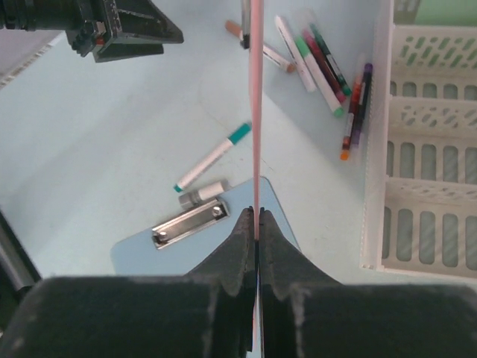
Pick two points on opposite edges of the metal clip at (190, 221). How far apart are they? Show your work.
Real span ≈ 9.8 cm
Edge pixels: (153, 239), (225, 205)
Apparent span = √((225 − 153)² + (239 − 205)²) = 80 px
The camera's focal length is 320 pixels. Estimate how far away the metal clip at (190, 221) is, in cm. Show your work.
Depth = focal length × real span / apparent span = 320 × 9.8 / 80 = 39.2 cm
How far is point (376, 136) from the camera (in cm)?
34.4
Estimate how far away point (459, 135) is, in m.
0.367
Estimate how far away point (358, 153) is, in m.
0.389
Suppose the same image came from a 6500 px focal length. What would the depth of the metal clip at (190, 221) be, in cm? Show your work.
Depth = focal length × real span / apparent span = 6500 × 9.8 / 80 = 796.3 cm
